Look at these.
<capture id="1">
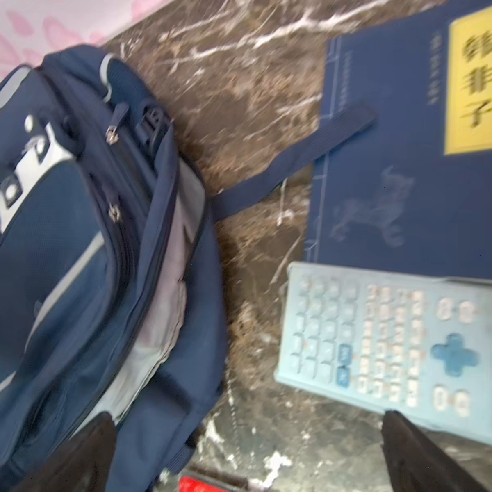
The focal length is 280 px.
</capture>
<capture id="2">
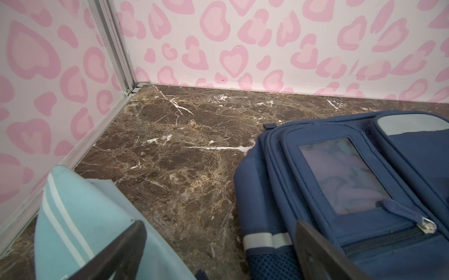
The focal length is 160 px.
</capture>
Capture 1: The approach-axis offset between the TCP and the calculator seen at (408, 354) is 57 mm.
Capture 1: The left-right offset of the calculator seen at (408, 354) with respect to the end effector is 99 mm to the right.
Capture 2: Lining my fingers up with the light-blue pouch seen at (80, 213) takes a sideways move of 113 mm to the left.
